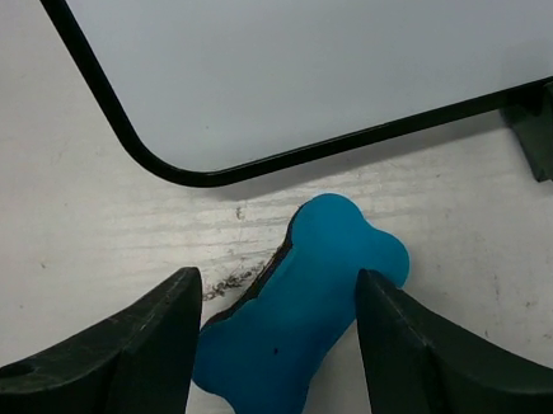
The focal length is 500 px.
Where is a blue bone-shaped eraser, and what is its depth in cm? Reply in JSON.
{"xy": [263, 347], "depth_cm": 15.1}
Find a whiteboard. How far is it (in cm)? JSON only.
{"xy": [254, 34], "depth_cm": 12.8}
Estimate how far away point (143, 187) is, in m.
0.184
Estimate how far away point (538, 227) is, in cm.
16.2
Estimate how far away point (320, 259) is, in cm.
15.2
